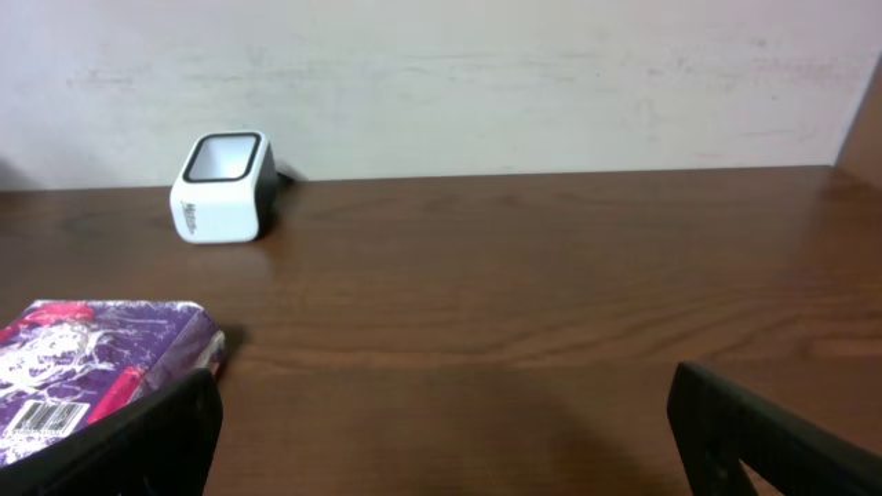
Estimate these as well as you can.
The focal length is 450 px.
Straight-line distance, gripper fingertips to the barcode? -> roughly 240 millimeters
